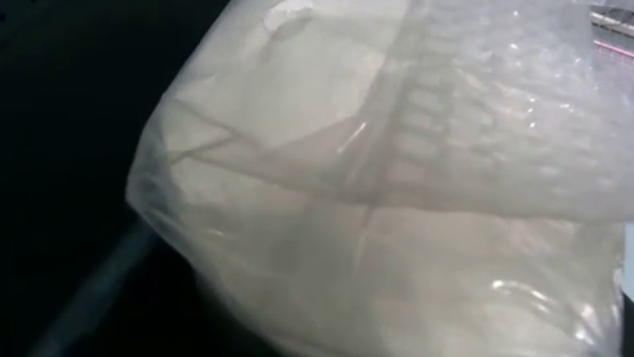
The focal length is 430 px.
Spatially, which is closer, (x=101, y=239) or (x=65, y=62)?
(x=101, y=239)

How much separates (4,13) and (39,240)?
0.530 ft

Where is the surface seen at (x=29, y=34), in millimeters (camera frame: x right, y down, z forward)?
(-192, -96, 283)

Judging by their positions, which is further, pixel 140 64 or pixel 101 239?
pixel 140 64

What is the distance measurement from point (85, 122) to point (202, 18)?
0.388ft

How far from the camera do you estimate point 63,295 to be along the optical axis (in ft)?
0.648

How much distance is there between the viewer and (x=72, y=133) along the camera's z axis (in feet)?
0.813

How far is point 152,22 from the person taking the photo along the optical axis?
0.308 meters

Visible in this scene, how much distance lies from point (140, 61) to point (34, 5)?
0.082 meters

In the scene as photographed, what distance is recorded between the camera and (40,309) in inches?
7.59

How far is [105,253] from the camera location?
211mm

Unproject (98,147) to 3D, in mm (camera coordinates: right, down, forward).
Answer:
(-126, -18, 245)

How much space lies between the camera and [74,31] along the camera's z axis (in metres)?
0.292

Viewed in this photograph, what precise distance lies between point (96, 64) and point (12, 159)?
0.083 meters

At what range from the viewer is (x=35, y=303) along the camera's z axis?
194 millimetres

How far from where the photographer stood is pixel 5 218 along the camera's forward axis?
21.3cm

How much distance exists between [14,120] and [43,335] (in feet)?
0.429

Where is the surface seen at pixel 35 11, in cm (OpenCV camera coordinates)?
(-19.2, -11.4, 28.9)

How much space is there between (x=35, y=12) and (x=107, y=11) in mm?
44

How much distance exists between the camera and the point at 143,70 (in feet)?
0.924
